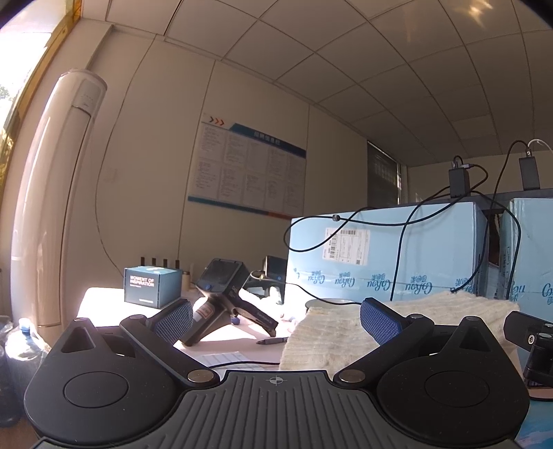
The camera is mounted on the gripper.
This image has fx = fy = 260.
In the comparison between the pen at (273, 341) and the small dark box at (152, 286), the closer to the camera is the pen.
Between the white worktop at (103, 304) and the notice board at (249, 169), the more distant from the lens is the notice board.
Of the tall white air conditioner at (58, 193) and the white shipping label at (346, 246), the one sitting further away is the tall white air conditioner.
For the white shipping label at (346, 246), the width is 3 inches.
